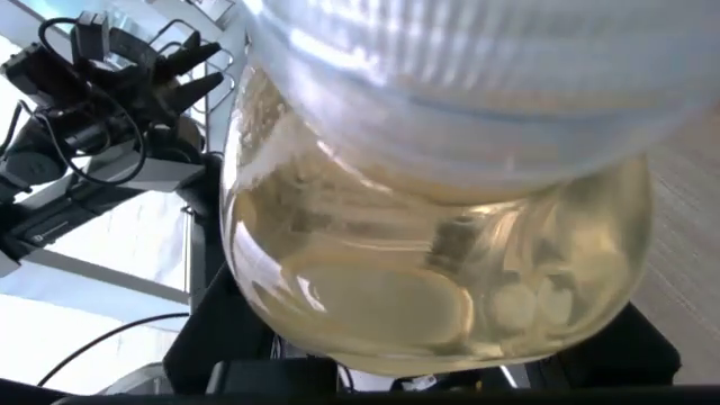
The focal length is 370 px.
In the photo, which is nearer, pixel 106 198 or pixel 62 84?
pixel 62 84

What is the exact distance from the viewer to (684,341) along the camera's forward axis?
0.305 m

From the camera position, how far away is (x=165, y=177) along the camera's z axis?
16.28 inches

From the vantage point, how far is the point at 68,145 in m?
0.366

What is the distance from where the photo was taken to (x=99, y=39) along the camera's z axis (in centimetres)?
34.2

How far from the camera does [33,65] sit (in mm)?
324

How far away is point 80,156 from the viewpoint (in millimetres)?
381

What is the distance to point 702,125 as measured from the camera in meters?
0.377

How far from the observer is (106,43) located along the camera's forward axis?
13.61 inches

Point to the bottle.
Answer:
(439, 214)

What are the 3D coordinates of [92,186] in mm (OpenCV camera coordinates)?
(-298, -19, 409)

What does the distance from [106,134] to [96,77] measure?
0.181 ft

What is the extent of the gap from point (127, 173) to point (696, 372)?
1.801 ft

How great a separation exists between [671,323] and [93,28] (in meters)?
0.575

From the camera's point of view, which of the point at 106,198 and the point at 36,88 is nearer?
the point at 36,88

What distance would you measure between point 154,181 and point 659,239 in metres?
0.520

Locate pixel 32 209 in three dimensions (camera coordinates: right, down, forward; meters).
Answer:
(-0.370, 0.007, 0.414)
